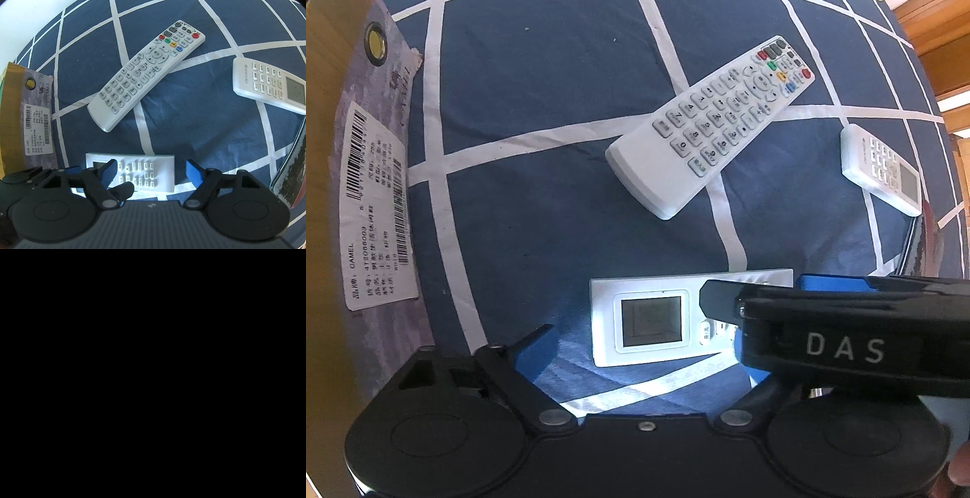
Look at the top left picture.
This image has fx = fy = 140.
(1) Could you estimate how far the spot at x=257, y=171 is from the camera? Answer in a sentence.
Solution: The distance from the camera to the spot at x=257, y=171 comes out to 5.7 inches.
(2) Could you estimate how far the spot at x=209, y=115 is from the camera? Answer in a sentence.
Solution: The distance from the camera to the spot at x=209, y=115 comes out to 6.5 inches.
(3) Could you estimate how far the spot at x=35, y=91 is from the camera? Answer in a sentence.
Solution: The distance from the camera to the spot at x=35, y=91 comes out to 7.6 inches.
